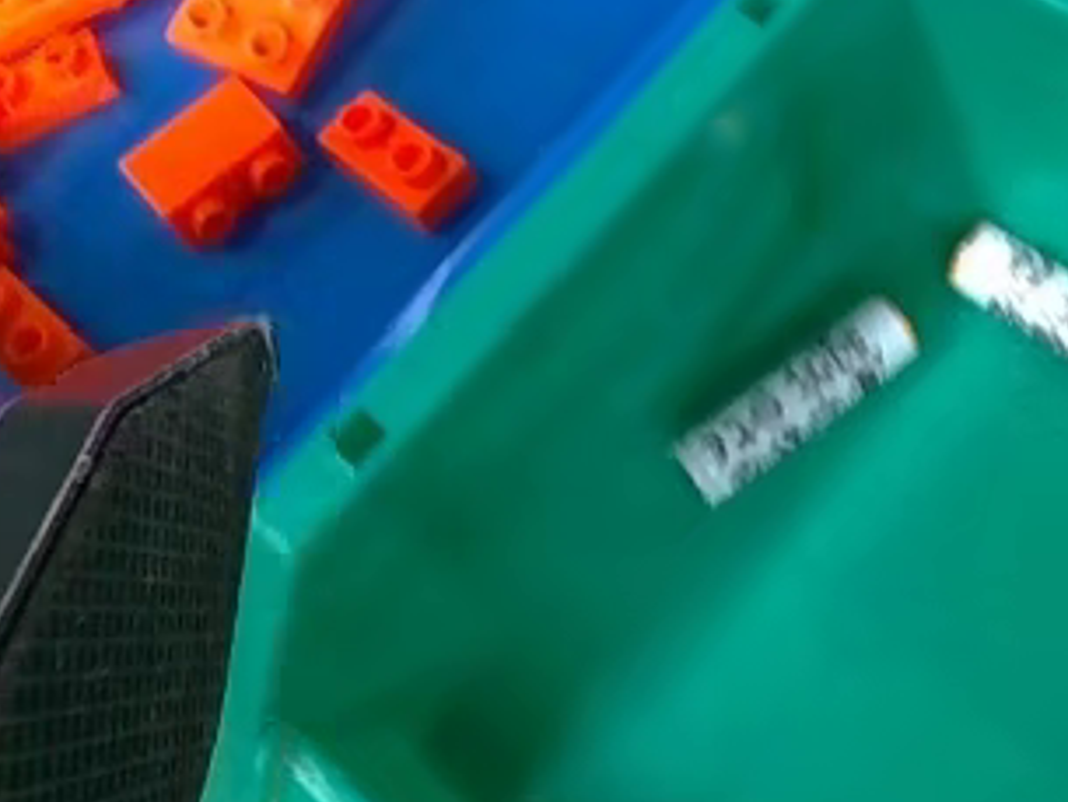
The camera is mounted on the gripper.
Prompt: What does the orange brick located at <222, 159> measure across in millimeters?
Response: 29 mm.

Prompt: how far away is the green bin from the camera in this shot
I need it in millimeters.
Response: 221 mm.

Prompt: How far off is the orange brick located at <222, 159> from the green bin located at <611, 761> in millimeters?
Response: 134 mm.

